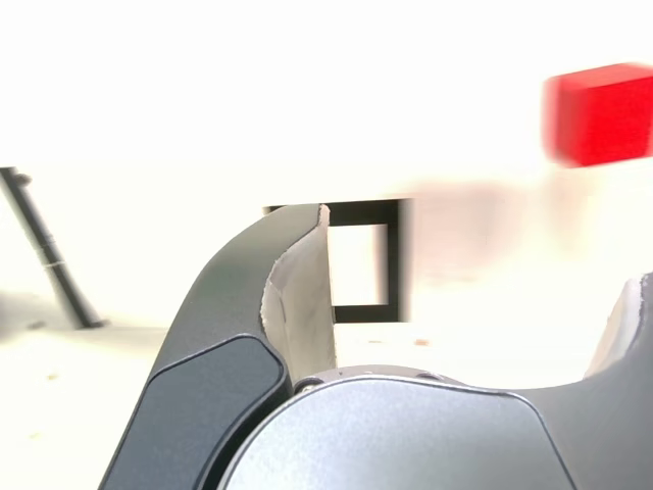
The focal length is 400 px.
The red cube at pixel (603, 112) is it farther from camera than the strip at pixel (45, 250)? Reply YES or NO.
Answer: NO
